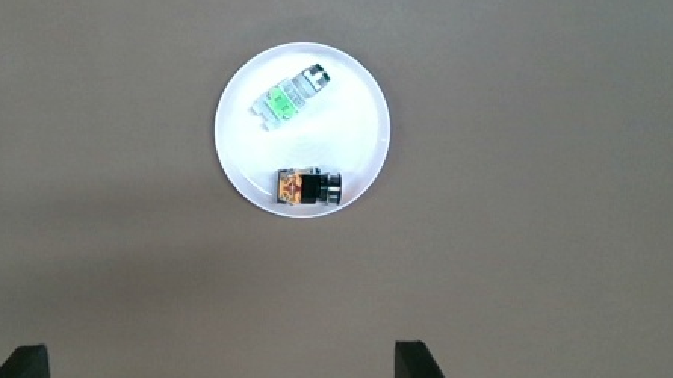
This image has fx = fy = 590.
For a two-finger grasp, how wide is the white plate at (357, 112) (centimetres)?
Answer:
18.5 cm
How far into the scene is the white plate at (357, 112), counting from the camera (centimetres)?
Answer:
62.8 cm
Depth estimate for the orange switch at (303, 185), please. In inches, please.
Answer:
24.0 in
